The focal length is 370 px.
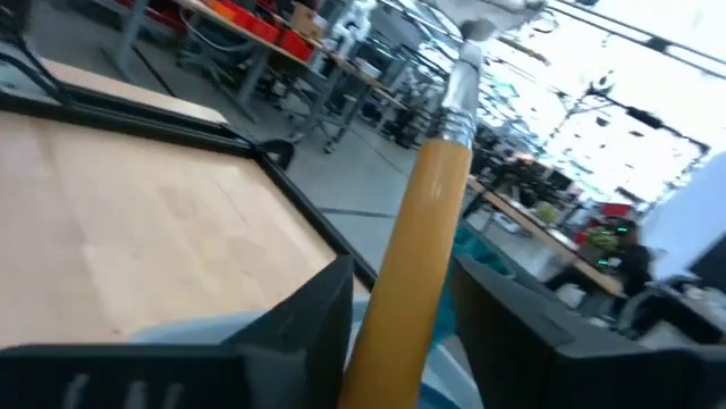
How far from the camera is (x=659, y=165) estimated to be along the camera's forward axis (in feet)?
11.112

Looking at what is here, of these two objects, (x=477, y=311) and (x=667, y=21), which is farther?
(x=667, y=21)

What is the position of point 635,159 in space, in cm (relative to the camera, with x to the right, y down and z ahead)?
(262.0, -44.4, 349.6)

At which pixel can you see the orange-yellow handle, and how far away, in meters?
(416,228), 0.090 meters

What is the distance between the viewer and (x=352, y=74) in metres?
3.729

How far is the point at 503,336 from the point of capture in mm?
72

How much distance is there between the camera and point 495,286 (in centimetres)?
8.0

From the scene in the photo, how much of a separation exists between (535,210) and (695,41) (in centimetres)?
246.3

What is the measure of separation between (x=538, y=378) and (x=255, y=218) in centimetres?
44.7

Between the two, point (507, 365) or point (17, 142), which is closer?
point (507, 365)

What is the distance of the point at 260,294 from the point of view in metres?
0.360

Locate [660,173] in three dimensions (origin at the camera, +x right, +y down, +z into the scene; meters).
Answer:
(2.765, -0.302, 3.376)

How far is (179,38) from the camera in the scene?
11.322 feet

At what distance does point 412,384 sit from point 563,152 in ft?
14.453

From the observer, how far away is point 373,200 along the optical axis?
353.7 cm

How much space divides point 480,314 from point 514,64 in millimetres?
4883

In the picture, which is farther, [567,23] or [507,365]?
[567,23]

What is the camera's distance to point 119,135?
46.0cm
